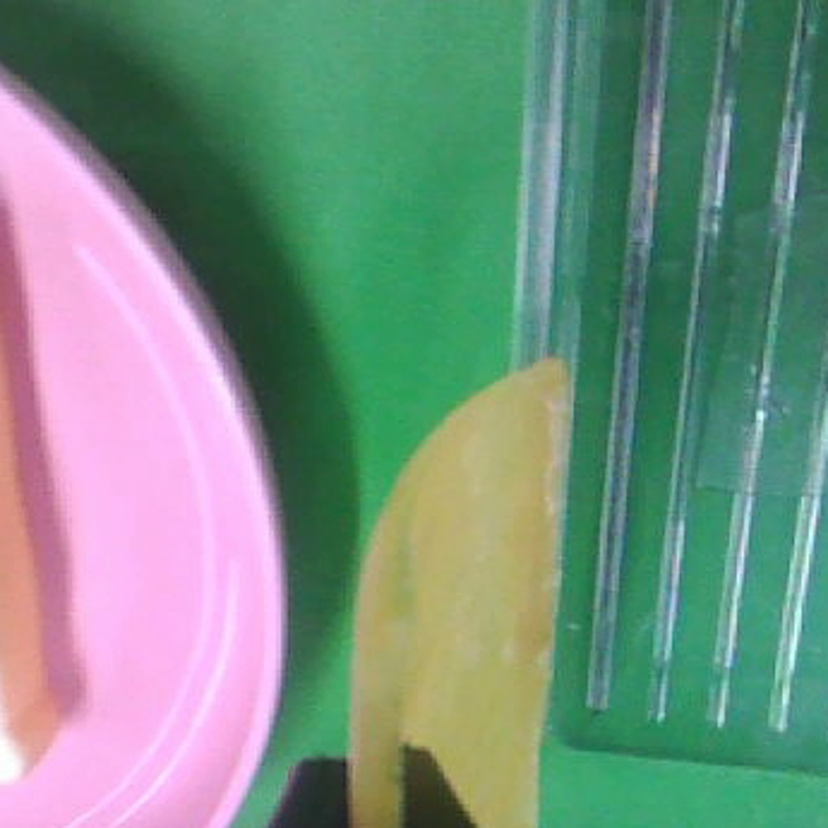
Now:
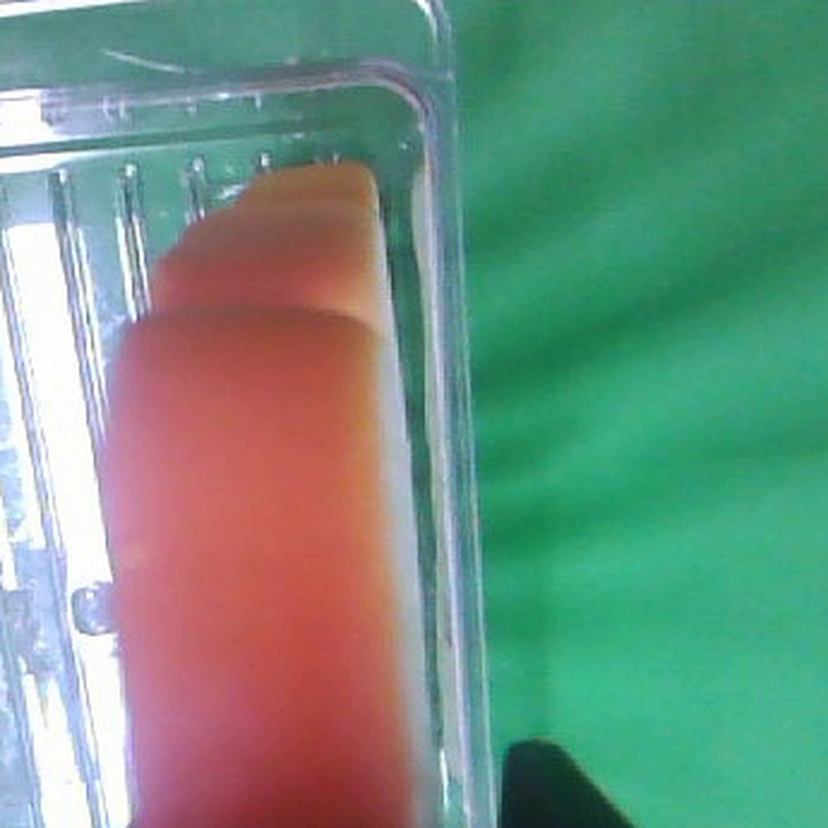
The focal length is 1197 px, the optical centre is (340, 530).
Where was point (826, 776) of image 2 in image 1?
out of view
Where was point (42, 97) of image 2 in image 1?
out of view
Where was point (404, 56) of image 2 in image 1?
out of view
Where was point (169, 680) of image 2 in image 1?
moved
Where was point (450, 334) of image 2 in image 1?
out of view
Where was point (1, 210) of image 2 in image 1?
out of view
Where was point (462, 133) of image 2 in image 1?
out of view
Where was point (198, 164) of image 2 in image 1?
out of view
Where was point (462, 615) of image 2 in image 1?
out of view
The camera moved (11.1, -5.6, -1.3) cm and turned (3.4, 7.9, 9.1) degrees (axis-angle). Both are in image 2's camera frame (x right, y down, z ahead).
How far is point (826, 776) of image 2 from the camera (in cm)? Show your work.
Match in image 1: out of view, so can't triangulate
Estimated depth ≈ 23.3 cm
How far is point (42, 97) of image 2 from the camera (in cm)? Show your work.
Match in image 1: out of view, so can't triangulate
Estimated depth ≈ 20.0 cm
